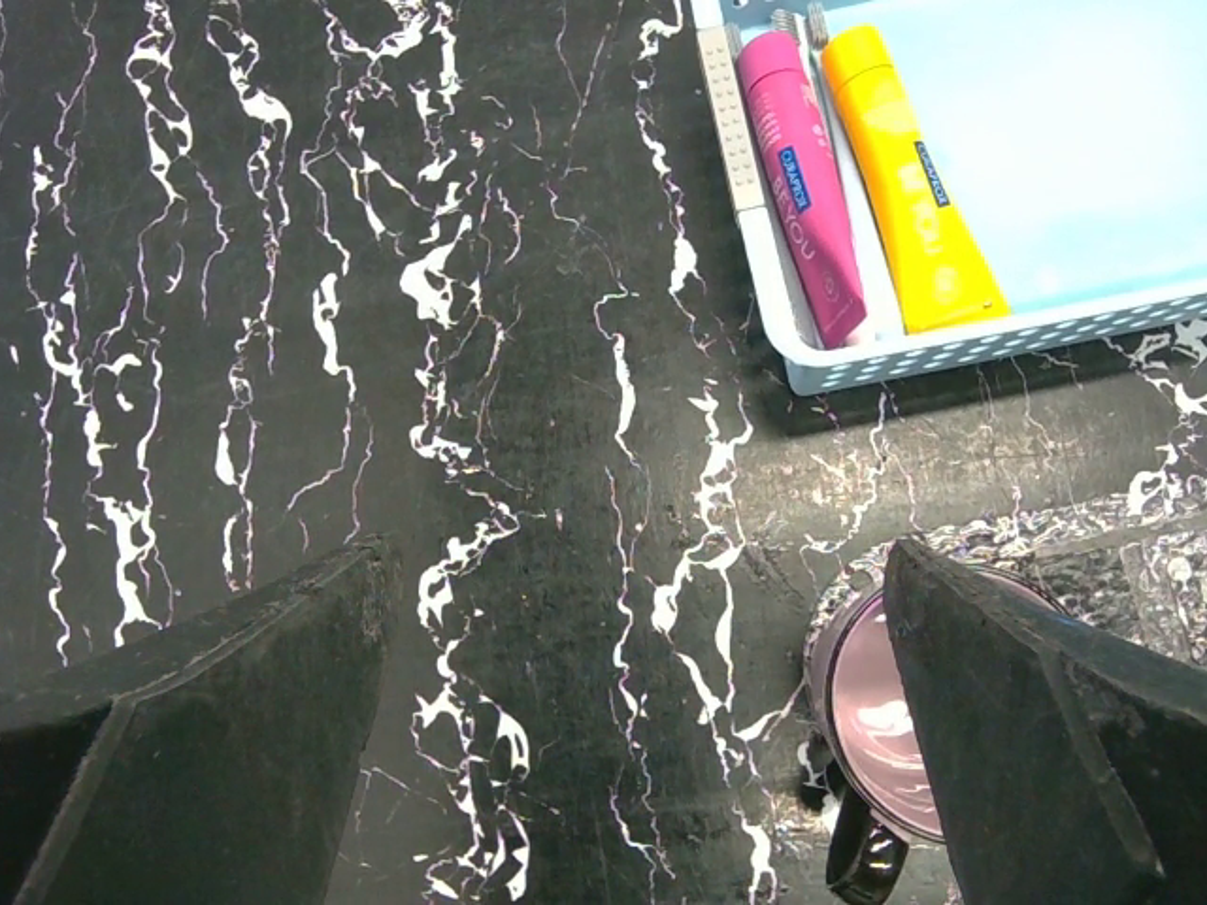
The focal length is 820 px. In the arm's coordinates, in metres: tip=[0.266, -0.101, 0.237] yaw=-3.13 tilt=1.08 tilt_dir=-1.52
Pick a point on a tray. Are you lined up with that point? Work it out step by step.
Tray: pixel (1204, 151)
Spot straight below the gripper: (685, 600)
Gap right in the image: about 0.243 m
Gap up in the image: about 0.202 m
Image right, in the arm's axes = (cos(yaw), sin(yaw)) = (cos(-3.13), sin(-3.13)) = (-1.000, -0.012)
Image up, in the arm's axes = (-sin(yaw), cos(yaw)) = (0.012, -1.000)
Move = gap right * image right + gap up * image up = 0.243 * (-1.000, -0.012) + 0.202 * (0.012, -1.000) = (-0.241, -0.205) m
New position = tip + move = (0.266, -0.101) + (-0.241, -0.205) = (0.025, -0.306) m
Distance to move = sqrt((-0.241)^2 + (-0.205)^2) = 0.316 m
Lined up (within 0.02 m)? 0.316 >= 0.02, so no
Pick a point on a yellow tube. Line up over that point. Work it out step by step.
Yellow tube: pixel (947, 291)
Spot straight below the gripper: (685, 600)
Gap right in the image: about 0.119 m
Gap up in the image: about 0.134 m
Image right, in the arm's axes = (cos(yaw), sin(yaw)) = (cos(-3.13), sin(-3.13)) = (-1.000, -0.012)
Image up, in the arm's axes = (-sin(yaw), cos(yaw)) = (0.012, -1.000)
Move = gap right * image right + gap up * image up = 0.119 * (-1.000, -0.012) + 0.134 * (0.012, -1.000) = (-0.117, -0.135) m
New position = tip + move = (0.266, -0.101) + (-0.117, -0.135) = (0.149, -0.236) m
Distance to move = sqrt((-0.117)^2 + (-0.135)^2) = 0.179 m
Lined up to begin with (within 0.02 m)? 0.179 >= 0.02, so no
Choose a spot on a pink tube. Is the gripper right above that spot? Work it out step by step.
Pink tube: pixel (781, 102)
Spot straight below the gripper: (685, 600)
Gap right in the image: about 0.047 m
Gap up in the image: about 0.219 m
Image right, in the arm's axes = (cos(yaw), sin(yaw)) = (cos(-3.13), sin(-3.13)) = (-1.000, -0.012)
Image up, in the arm's axes = (-sin(yaw), cos(yaw)) = (0.012, -1.000)
Move = gap right * image right + gap up * image up = 0.047 * (-1.000, -0.012) + 0.219 * (0.012, -1.000) = (-0.044, -0.220) m
New position = tip + move = (0.266, -0.101) + (-0.044, -0.220) = (0.222, -0.321) m
Distance to move = sqrt((-0.044)^2 + (-0.220)^2) = 0.224 m
Lined up (within 0.02 m)? 0.224 >= 0.02, so no
